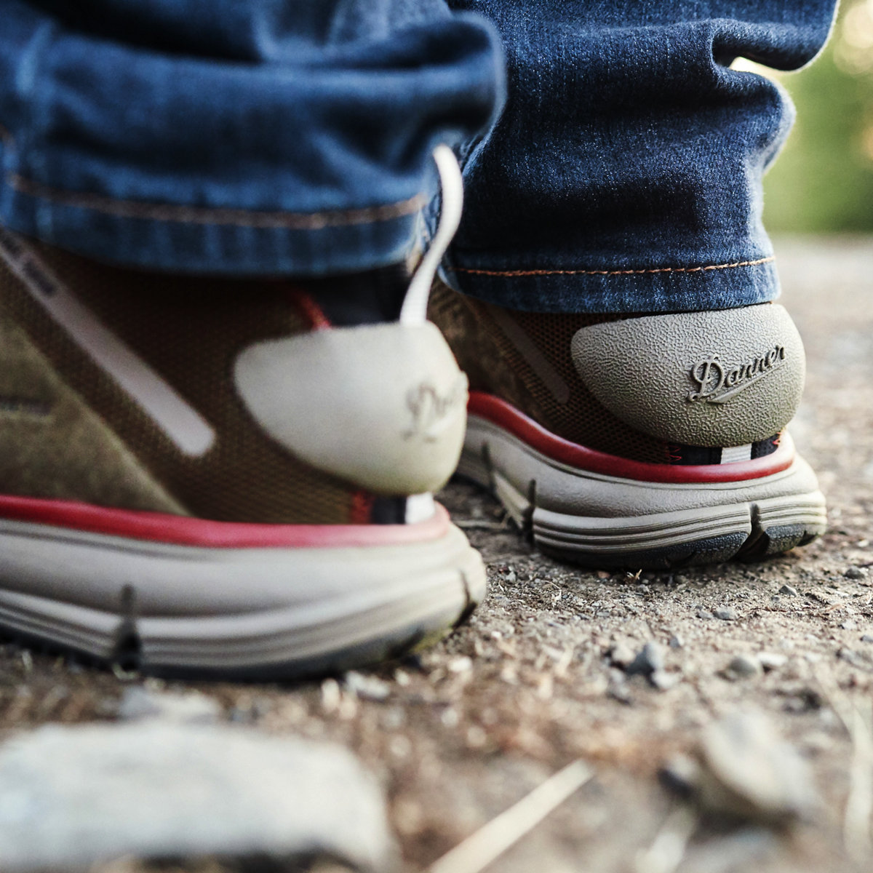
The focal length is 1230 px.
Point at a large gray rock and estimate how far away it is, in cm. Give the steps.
Position in the image: (752, 772)
Endpoints: (703, 734), (809, 813)
Size in pixels = √((809 - 703)² + (813 - 734)²) = 132 px
Actual size ≈ 3.3 cm
Distance from the camera = focal length · actual size / size in pixels = 1230 · 3.3 / 132 = 30.8 cm
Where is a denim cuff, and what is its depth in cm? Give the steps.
Position in the image: (624, 287)
Endpoints: (454, 287), (776, 284)
Size in pixels = √((776 - 454)² + (287 - 284)²) = 322 px
Actual size ≈ 11.3 cm
Distance from the camera = focal length · actual size / size in pixels = 1230 · 11.3 / 322 = 43.2 cm
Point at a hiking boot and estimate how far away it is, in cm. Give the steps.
Position in the image: (636, 431)
Endpoints: (431, 315), (815, 479)
Size in pixels = √((815 - 431)² + (479 - 315)²) = 418 px
Actual size ≈ 14.9 cm
Distance from the camera = focal length · actual size / size in pixels = 1230 · 14.9 / 418 = 43.8 cm
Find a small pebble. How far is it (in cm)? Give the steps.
Position in the image: (167, 706)
Endpoints: (118, 703), (221, 711)
Size in pixels = √((221 - 118)² + (711 - 703)²) = 103 px
Actual size ≈ 2.8 cm
Distance from the camera = focal length · actual size / size in pixels = 1230 · 2.8 / 103 = 33.4 cm
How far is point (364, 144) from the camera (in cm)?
32.7
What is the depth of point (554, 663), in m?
0.370
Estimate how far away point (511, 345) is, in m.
0.474
